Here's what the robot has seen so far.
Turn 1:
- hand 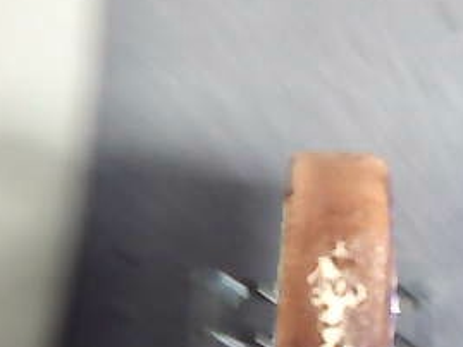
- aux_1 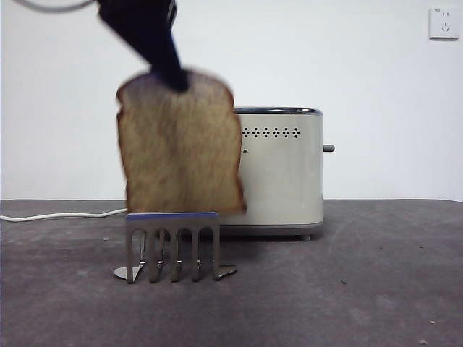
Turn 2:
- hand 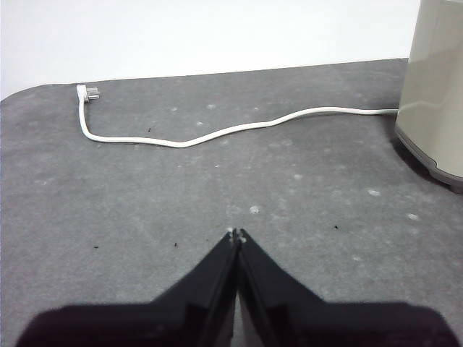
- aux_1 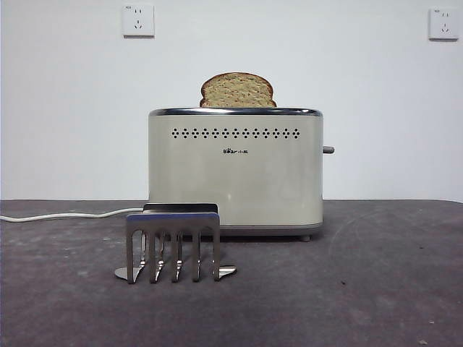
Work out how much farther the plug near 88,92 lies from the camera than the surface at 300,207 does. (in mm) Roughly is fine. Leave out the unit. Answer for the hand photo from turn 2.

293

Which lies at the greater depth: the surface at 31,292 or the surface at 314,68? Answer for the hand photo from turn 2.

surface at 314,68

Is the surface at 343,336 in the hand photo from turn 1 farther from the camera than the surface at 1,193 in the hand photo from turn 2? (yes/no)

no

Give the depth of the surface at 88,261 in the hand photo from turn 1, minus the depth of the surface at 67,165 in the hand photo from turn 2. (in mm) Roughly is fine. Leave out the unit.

-81

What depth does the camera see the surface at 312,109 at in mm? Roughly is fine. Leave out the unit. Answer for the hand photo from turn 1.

325

